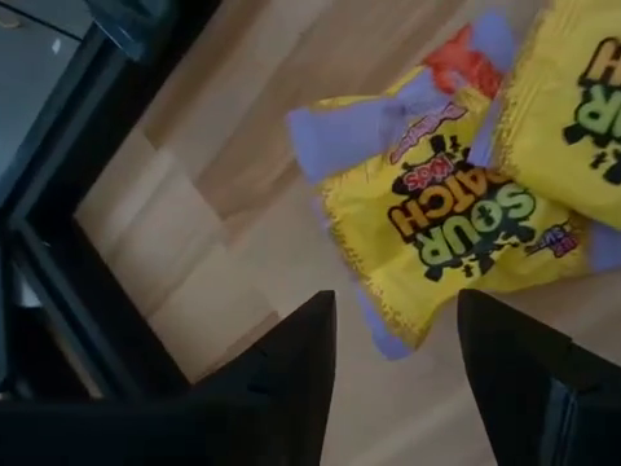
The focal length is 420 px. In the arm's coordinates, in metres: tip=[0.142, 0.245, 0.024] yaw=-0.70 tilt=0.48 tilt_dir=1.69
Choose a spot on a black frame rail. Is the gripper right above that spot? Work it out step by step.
Black frame rail: pixel (53, 259)
Going straight down, the gripper lands at: (398, 306)
Gap right in the picture ≈ -0.138 m
Gap up in the picture ≈ 0.008 m
Picture right, in the arm's axes = (cos(yaw), sin(yaw)) = (cos(-0.70), sin(-0.70)) = (0.765, -0.644)
Picture up, in the arm's axes = (-sin(yaw), cos(yaw)) = (0.644, 0.765)
Move = gap right × picture right + gap up × picture up = -0.138 × (0.765, -0.644) + 0.008 × (0.644, 0.765) = (-0.100, 0.095) m
New position = tip + move = (0.142, 0.245) + (-0.100, 0.095) = (0.042, 0.340) m
Length of the move = √((-0.100)² + 0.095²) = 0.138 m
Lined up (within 0.02 m)? 0.138 ≥ 0.02, so no
